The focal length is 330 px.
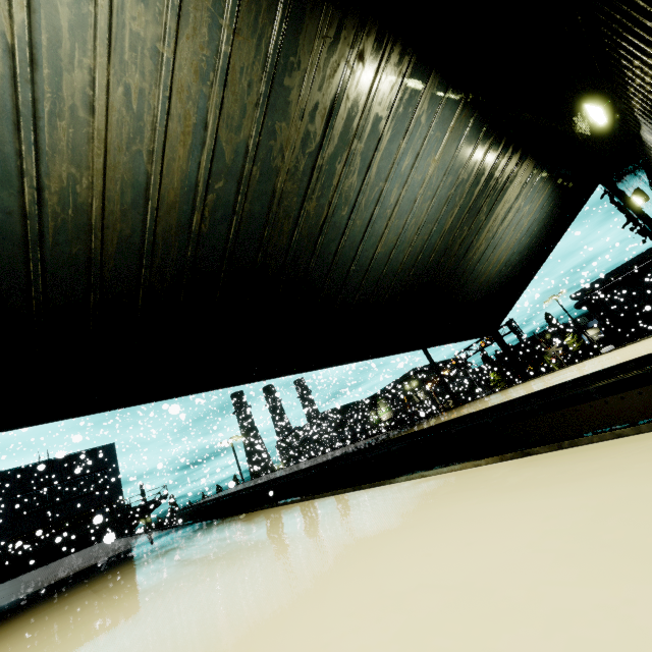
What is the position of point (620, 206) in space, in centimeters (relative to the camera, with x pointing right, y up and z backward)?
(939, 381, -1038)

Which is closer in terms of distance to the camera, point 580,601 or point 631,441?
point 580,601

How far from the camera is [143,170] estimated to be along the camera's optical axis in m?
3.23

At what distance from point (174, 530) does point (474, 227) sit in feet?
26.6

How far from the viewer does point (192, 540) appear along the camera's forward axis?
8.23 feet

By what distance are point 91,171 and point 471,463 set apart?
12.4 ft

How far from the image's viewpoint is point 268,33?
3.19m

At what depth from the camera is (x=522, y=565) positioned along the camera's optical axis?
1.83 ft

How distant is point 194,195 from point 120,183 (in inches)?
27.7

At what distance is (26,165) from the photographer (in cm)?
273

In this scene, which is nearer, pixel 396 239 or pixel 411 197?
pixel 411 197

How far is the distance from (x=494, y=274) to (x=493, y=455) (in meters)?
10.1

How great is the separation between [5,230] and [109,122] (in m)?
1.32

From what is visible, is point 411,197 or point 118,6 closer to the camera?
point 118,6

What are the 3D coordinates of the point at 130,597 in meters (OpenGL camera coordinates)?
(-0.87, -1.21, -1.46)

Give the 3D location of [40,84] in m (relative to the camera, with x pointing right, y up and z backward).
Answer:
(-2.21, 1.87, -2.52)

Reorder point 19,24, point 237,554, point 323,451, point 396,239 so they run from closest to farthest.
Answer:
point 237,554, point 19,24, point 396,239, point 323,451

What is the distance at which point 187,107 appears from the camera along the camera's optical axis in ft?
10.3

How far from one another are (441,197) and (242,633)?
270 inches

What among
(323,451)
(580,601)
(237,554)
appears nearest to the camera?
(580,601)

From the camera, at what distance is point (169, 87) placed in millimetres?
2984

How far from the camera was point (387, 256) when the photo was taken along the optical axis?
6.36m

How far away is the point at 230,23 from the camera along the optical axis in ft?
9.79
